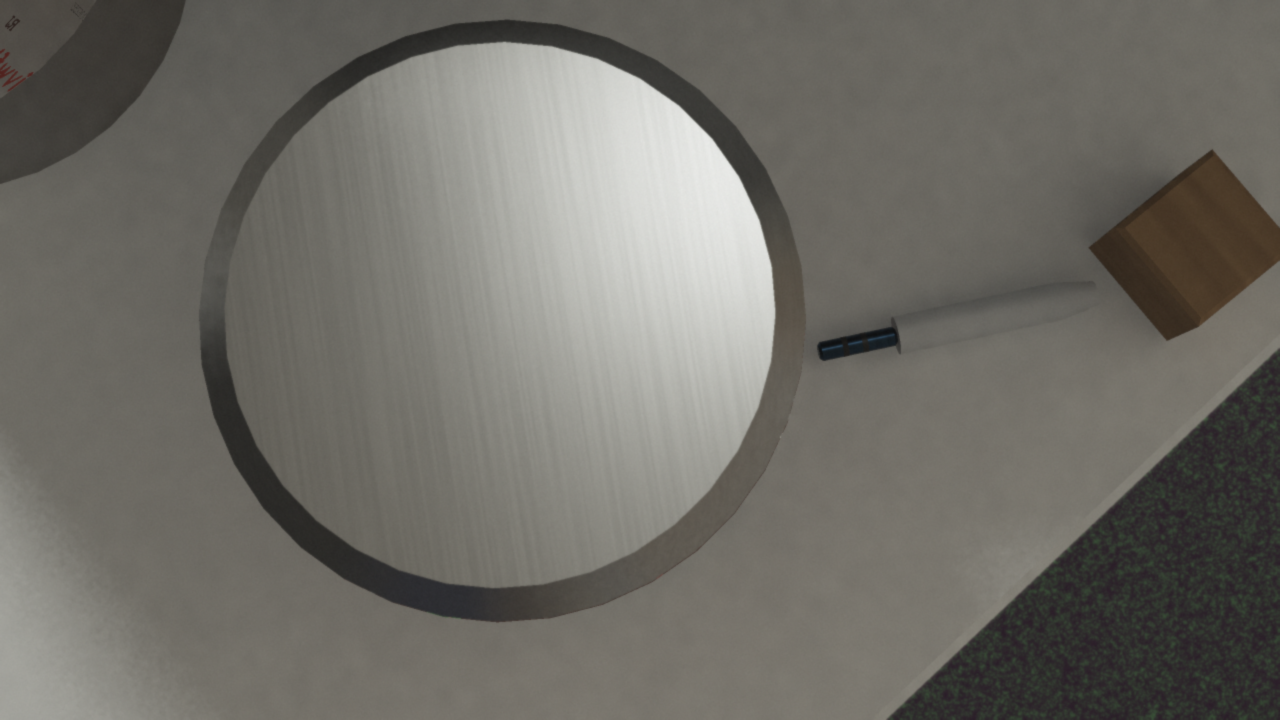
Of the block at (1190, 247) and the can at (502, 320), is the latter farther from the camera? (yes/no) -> no
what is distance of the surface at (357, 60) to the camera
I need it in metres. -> about 0.235 meters
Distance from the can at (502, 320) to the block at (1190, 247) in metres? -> about 0.142 meters
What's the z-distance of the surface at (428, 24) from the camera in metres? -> about 0.345 meters
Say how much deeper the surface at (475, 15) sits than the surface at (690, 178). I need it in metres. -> about 0.115 meters
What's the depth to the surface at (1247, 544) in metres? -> about 1.196 meters
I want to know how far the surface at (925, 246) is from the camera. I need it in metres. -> about 0.340 meters
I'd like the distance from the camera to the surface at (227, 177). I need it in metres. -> about 0.342 meters
